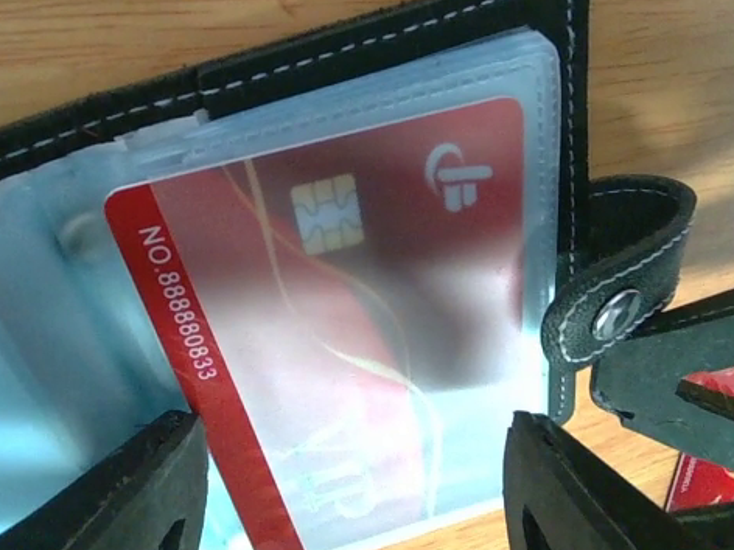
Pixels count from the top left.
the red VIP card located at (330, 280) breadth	5 centimeters
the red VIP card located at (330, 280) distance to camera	9 centimeters
